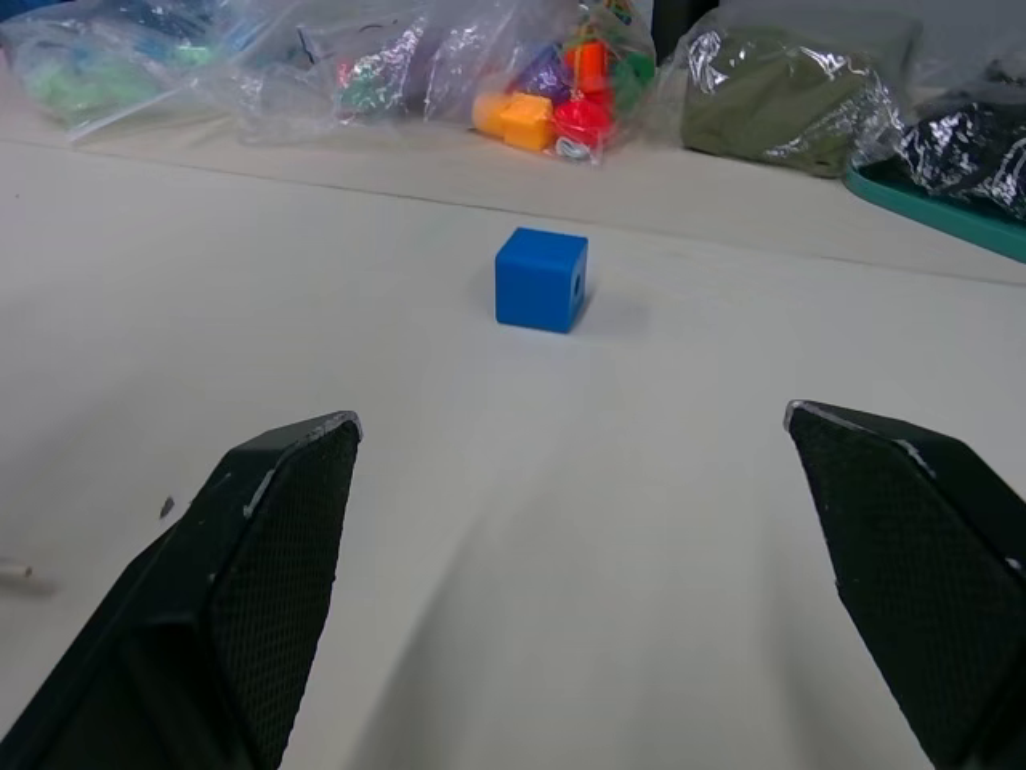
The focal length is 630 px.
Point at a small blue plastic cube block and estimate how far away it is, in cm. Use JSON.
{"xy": [539, 265], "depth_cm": 22.2}
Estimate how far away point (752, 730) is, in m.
0.11
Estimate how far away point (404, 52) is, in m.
0.40
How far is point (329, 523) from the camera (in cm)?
8.8
